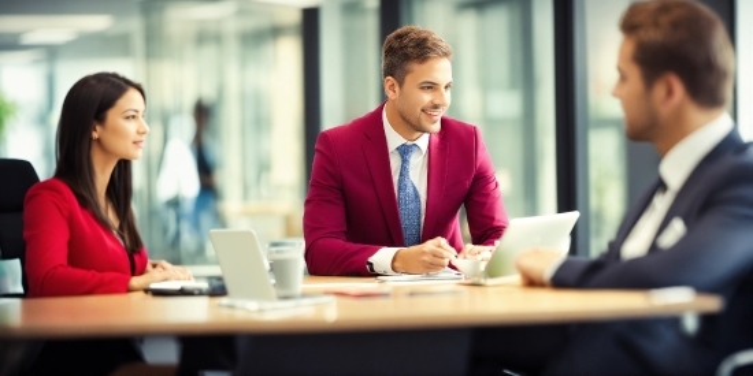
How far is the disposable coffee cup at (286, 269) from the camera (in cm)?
218.8
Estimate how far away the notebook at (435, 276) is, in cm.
291.0
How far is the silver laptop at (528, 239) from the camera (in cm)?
260.7
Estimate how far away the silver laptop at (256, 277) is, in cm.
215.6
